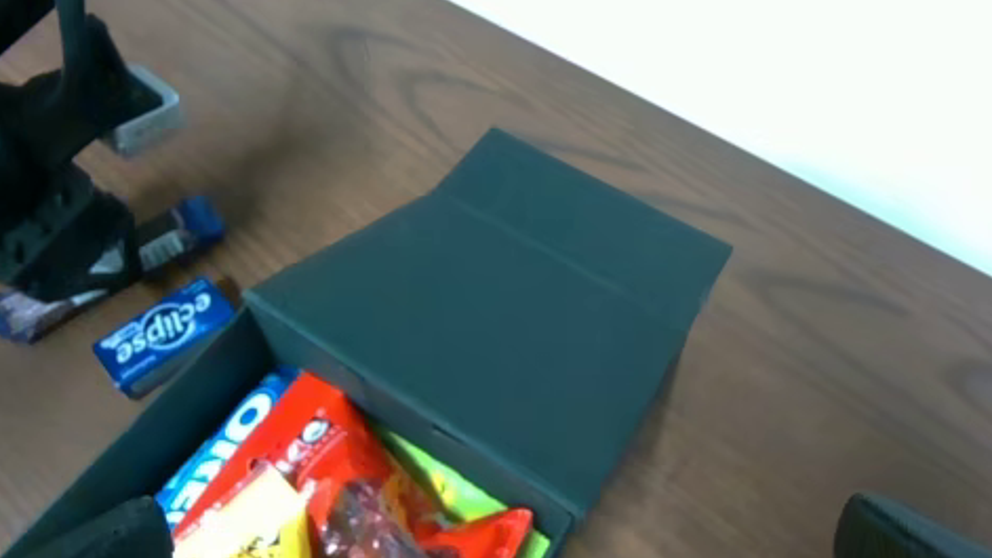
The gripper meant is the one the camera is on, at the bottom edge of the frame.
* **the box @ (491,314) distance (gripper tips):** 30.9 centimeters.
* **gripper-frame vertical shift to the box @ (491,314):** 10.3 centimeters down.
